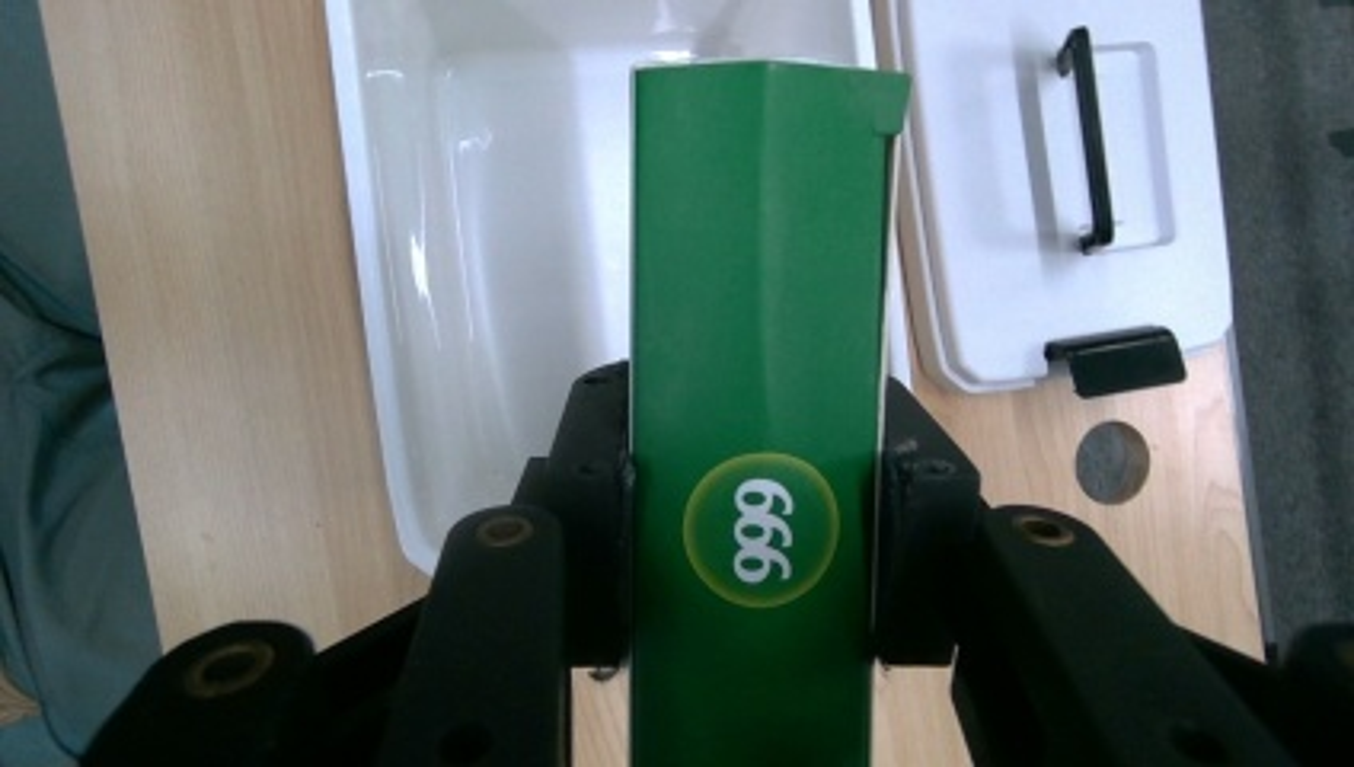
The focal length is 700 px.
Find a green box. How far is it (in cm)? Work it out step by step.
Position in the image: (764, 135)
Endpoints: (633, 412), (879, 416)
Size in pixels = sqrt((879 - 633)**2 + (416 - 412)**2) = 246 px
Actual size ~ 2.8 cm
Distance = focal length * actual size / size in pixels = 700 * 2.8 / 246 = 8.0 cm
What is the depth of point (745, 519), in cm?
8.0
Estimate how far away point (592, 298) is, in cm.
35.2
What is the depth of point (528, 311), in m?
0.347
